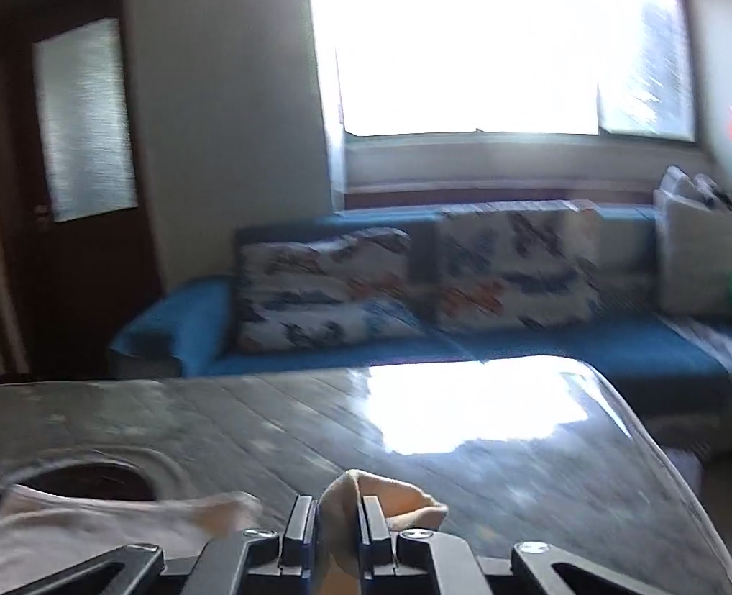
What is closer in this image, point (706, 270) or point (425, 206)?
point (706, 270)

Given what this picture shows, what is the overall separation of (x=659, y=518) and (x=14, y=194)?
9.252 ft

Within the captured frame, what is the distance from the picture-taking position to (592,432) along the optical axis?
1.692 feet

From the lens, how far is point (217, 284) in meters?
1.902

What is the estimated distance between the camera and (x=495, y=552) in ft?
1.189

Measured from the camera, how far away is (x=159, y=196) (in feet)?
6.927

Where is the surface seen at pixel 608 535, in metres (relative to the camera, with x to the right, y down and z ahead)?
(0.196, 0.180, 0.362)

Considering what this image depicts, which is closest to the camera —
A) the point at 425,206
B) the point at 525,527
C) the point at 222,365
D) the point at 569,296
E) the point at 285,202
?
the point at 525,527

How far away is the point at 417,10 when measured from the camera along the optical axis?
256.1 cm

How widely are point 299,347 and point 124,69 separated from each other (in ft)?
4.671

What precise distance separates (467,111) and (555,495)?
2.590 m

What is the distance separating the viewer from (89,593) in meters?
0.071

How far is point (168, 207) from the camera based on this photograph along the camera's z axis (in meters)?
2.121

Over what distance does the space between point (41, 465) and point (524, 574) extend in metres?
0.620

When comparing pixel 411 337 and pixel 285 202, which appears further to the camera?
pixel 285 202

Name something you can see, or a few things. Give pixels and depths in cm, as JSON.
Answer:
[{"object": "garment", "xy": [47, 530], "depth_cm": 40.3}, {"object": "blue sofa", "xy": [551, 343], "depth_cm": 166.5}]

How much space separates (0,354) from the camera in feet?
7.371

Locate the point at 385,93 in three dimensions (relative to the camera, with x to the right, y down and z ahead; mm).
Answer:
(114, -1081, 2697)
